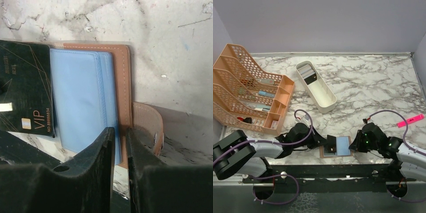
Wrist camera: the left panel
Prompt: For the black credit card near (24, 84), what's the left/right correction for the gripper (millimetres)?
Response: Left: 86 millimetres.

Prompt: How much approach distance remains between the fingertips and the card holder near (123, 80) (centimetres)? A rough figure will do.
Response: 2 centimetres.

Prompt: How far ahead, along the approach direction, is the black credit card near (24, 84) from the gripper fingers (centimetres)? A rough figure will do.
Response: 4 centimetres.

